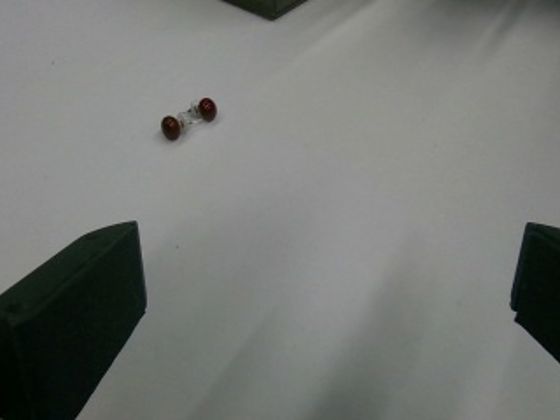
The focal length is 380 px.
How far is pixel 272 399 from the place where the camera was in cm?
12.2

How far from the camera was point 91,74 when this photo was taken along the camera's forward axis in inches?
8.84

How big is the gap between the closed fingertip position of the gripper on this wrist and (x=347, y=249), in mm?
48

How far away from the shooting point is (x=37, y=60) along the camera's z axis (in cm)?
23.1

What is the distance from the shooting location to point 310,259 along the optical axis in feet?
0.51

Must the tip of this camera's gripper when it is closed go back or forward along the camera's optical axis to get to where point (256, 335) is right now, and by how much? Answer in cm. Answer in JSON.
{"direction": "forward", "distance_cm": 2.3}

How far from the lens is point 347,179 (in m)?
0.18

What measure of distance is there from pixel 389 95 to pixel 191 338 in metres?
0.17

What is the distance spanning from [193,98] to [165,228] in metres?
0.09

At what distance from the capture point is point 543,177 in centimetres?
18.7

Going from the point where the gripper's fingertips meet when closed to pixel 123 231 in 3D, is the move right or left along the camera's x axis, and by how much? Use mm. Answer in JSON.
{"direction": "left", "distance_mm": 48}

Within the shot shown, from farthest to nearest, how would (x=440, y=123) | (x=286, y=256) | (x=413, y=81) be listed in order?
1. (x=413, y=81)
2. (x=440, y=123)
3. (x=286, y=256)

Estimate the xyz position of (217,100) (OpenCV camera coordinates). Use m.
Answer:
(-0.035, -0.061, 0.213)

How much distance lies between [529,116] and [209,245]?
7.79 inches

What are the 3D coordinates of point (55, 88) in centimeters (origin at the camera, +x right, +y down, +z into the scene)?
(-12.7, -6.9, 21.6)

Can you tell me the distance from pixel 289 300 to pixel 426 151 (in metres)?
0.11

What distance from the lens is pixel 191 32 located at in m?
0.26

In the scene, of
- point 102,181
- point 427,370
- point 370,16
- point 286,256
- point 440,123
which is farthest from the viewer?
point 370,16

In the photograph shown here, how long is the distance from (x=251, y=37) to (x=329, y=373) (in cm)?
21.6

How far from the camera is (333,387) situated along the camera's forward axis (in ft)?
0.41

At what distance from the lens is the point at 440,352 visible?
0.13 meters

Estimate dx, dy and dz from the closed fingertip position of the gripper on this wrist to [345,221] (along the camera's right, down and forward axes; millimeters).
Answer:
(14, -1, 54)

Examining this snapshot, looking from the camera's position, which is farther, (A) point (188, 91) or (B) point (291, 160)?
(A) point (188, 91)

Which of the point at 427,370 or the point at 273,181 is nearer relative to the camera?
the point at 427,370

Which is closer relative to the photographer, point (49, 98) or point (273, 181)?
point (273, 181)

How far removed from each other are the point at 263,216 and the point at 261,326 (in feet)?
0.16

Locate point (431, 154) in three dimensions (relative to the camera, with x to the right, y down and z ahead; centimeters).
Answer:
(7.8, -2.8, 19.3)
